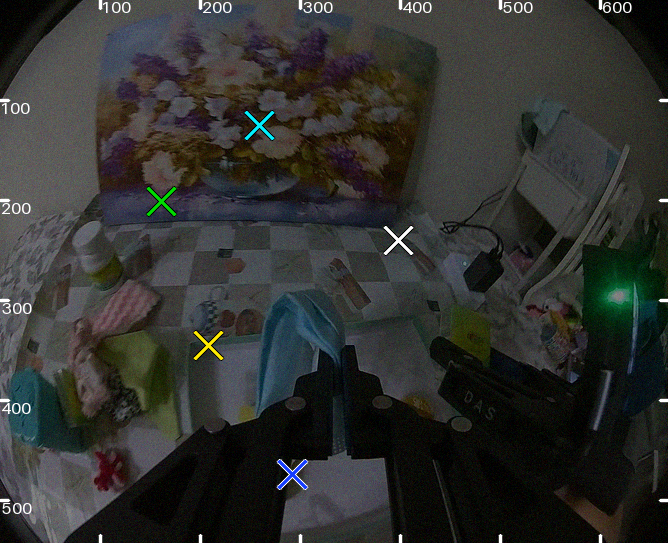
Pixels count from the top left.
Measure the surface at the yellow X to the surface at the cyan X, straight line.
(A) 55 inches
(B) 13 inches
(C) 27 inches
(B) 13 inches
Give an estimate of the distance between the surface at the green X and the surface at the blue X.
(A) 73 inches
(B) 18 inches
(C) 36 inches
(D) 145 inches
(B) 18 inches
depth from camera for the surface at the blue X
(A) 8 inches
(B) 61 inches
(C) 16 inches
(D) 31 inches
(A) 8 inches
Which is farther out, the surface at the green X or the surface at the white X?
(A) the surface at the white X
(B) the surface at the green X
(A) the surface at the white X
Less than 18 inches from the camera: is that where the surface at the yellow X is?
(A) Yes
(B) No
(A) Yes
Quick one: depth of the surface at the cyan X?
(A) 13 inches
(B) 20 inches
(A) 13 inches
